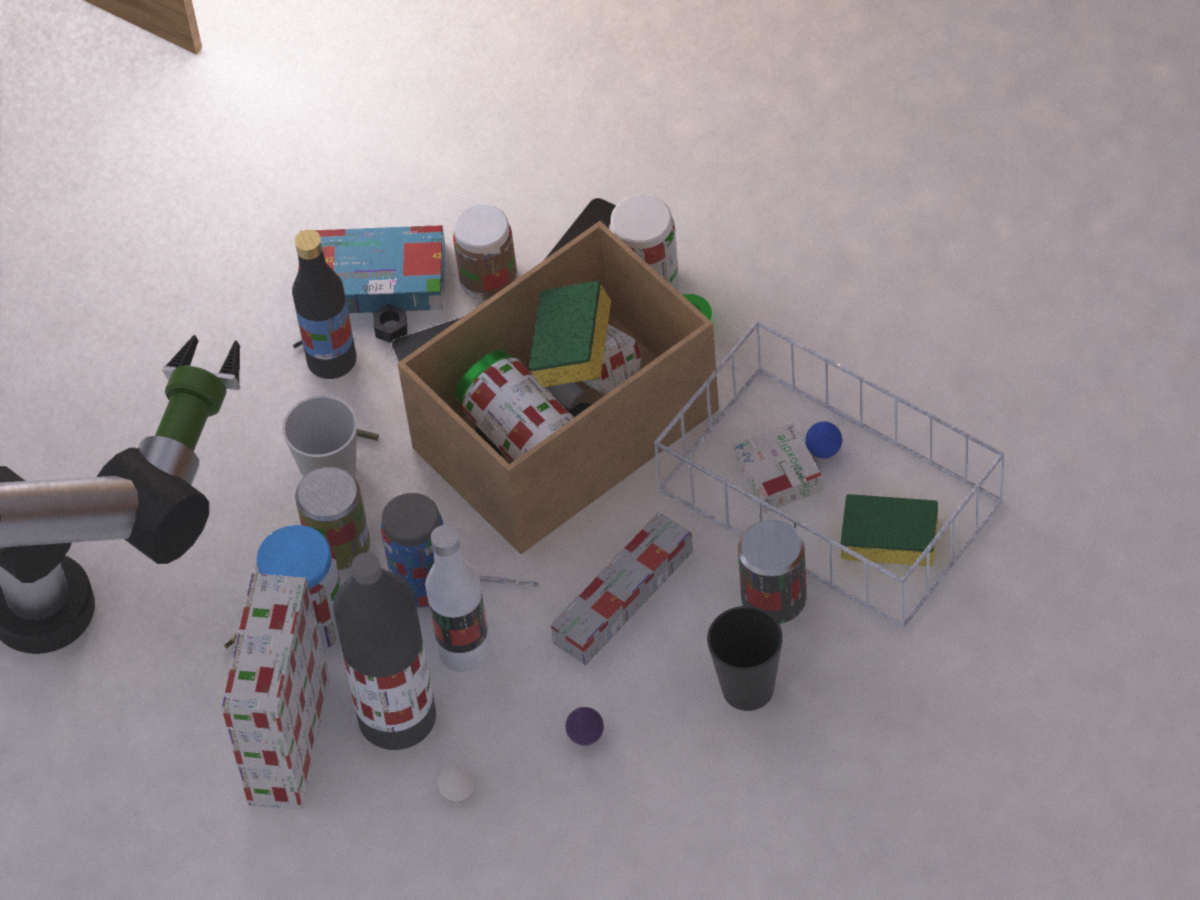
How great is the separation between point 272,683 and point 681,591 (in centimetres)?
53.2

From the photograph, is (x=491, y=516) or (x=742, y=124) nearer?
(x=491, y=516)

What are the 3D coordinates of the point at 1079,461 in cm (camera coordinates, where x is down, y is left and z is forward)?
(1.3, -55.1, 461.1)

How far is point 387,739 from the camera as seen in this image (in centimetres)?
443.3

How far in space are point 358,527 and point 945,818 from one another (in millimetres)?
744

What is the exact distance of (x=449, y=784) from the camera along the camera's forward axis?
4381 millimetres

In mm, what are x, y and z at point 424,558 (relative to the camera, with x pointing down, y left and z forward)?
(121, 195, 4470)

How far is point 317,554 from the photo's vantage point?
174.58 inches

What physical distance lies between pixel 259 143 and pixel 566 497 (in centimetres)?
69.3

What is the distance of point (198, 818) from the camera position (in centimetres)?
441.8

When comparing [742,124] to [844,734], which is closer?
[844,734]

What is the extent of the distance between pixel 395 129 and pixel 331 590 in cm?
74.8

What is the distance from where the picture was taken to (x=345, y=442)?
4653 mm

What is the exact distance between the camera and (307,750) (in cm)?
441.5

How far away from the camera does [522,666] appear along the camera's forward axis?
450.3cm

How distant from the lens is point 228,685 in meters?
4.26
